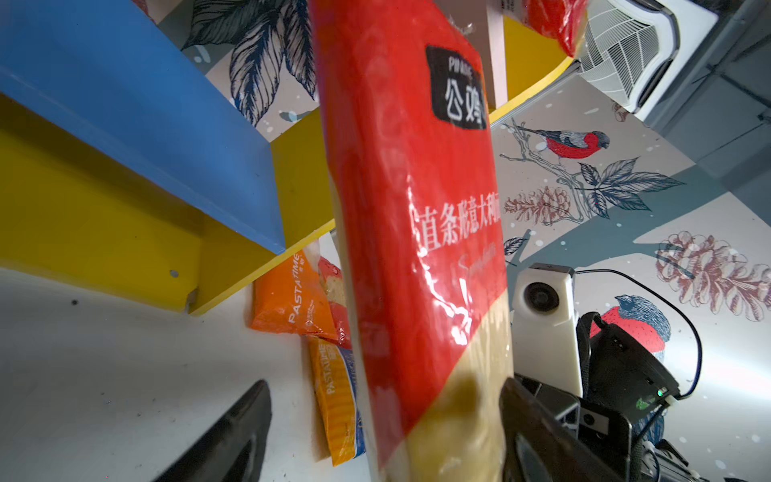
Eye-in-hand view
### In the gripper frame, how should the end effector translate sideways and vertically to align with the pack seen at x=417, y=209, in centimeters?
right 1.0 cm; up 5.9 cm

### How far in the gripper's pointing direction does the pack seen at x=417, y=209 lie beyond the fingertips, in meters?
0.011 m

